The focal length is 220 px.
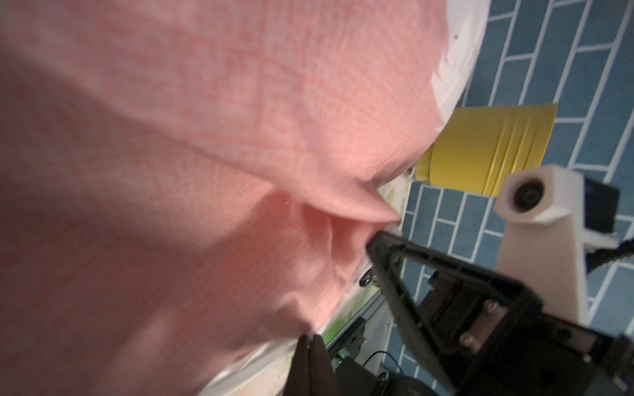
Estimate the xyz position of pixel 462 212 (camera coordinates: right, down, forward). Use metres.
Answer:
(0.297, 0.013, 0.440)

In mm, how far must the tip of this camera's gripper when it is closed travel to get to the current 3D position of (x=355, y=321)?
294

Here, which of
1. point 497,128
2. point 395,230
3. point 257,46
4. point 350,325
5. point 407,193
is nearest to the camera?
point 257,46

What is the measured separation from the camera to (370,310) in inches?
15.62

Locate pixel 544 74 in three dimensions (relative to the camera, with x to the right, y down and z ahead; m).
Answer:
(0.369, -0.196, 0.353)

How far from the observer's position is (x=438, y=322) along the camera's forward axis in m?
0.119

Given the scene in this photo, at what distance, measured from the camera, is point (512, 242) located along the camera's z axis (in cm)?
14.0

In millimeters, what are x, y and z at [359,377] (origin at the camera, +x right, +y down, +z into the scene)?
(59, 204, 279)

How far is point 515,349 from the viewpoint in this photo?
0.105m

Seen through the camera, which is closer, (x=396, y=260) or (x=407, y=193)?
(x=396, y=260)

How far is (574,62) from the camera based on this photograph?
1.092 feet

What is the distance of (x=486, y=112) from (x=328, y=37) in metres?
0.344

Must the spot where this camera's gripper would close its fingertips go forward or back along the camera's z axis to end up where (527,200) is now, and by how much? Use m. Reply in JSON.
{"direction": "forward", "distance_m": 0.041}

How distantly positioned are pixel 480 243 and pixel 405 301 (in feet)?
1.371

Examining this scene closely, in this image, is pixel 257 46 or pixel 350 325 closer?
pixel 257 46

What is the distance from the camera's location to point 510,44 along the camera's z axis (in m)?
0.372

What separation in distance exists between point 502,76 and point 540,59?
0.046 meters

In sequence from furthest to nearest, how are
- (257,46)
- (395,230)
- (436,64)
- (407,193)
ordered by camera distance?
(407,193) > (395,230) > (436,64) > (257,46)

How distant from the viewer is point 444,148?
0.307 metres

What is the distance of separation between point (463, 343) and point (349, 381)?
0.227m

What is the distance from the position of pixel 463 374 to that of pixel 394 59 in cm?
13.5

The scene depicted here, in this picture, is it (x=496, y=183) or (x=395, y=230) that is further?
(x=496, y=183)

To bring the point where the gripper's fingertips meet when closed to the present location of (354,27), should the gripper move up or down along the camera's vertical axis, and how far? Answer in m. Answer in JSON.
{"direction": "up", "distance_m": 0.086}

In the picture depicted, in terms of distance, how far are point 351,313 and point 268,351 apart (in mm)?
273

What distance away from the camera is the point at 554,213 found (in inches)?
4.79

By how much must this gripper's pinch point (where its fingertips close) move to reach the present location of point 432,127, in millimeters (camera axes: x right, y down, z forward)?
(68, -92, 31)

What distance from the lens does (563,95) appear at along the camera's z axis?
0.343 m
